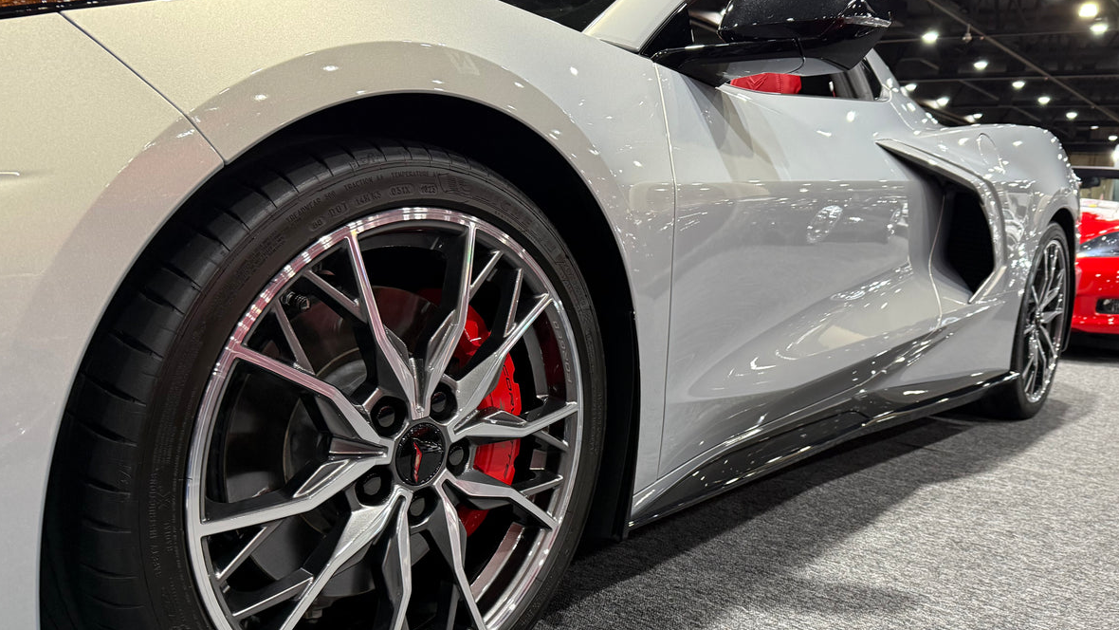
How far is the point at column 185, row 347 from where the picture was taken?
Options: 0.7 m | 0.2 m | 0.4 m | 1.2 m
1.2 m
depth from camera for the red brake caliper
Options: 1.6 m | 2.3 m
1.6 m
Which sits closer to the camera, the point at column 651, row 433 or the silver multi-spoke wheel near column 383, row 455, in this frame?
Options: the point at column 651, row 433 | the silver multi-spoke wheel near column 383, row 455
the silver multi-spoke wheel near column 383, row 455
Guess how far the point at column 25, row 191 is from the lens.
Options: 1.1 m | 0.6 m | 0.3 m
1.1 m
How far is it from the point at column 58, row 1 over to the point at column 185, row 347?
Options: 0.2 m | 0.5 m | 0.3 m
0.3 m
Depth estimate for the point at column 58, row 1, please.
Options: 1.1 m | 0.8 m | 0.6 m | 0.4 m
1.1 m
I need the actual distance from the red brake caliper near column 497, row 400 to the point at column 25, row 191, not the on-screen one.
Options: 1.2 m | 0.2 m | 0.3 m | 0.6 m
0.6 m
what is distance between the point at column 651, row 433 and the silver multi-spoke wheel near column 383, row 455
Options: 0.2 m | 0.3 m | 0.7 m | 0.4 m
0.4 m
